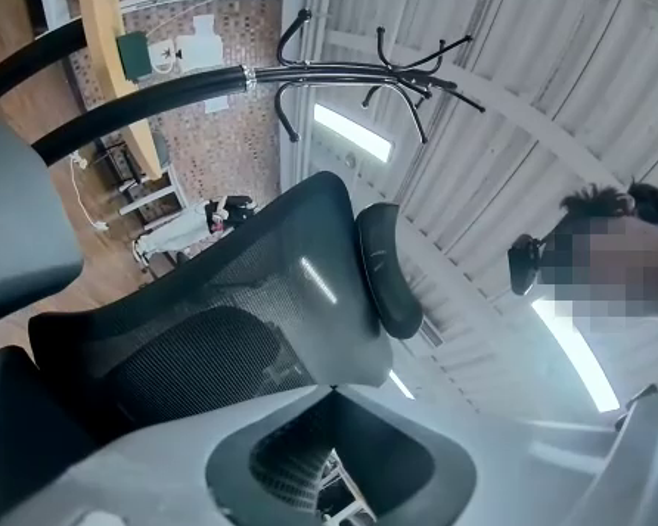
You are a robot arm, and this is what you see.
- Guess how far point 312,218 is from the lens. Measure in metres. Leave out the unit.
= 0.4
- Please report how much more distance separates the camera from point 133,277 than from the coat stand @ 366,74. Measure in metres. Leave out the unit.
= 1.3
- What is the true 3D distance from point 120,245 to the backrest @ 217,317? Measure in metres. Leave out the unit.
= 2.5
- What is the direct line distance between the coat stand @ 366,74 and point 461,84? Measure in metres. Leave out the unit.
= 1.5
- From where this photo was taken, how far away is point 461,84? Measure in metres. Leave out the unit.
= 1.3
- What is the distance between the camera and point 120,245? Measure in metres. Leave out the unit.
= 1.8
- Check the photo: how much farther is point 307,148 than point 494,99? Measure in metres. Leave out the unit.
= 1.8
